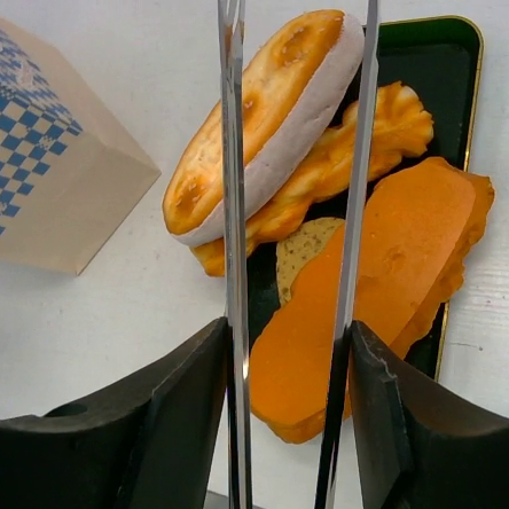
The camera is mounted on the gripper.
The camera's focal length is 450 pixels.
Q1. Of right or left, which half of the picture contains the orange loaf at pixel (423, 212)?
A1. Right

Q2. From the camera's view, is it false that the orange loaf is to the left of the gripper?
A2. Yes

